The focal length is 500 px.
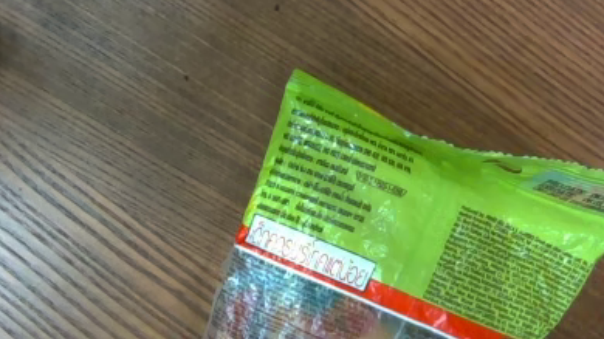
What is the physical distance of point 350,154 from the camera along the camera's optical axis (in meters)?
0.19

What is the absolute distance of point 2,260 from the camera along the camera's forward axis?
20.6 centimetres

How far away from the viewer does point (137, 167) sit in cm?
20.7

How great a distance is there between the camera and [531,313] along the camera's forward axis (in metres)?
0.21

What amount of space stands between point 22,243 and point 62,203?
2.7 centimetres

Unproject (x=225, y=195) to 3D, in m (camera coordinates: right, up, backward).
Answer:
(-0.033, -0.011, -0.211)

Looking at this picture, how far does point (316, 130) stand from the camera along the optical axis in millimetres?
197

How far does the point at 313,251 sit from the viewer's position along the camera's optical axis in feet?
0.64

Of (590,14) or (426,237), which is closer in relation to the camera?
(426,237)

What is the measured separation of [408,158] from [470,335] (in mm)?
72

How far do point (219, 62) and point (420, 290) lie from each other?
0.12 m

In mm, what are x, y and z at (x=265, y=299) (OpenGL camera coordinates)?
(-15, -52, -200)

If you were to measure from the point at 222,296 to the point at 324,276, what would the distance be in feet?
0.15

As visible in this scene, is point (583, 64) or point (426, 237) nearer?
point (426, 237)

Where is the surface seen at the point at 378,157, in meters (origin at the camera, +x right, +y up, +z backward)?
(0.028, 0.004, -0.195)

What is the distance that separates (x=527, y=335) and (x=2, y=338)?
226 millimetres

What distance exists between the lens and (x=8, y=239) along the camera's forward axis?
0.20 m

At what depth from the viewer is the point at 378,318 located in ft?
0.65

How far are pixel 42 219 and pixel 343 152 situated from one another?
13.1 cm

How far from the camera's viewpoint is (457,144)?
218 mm
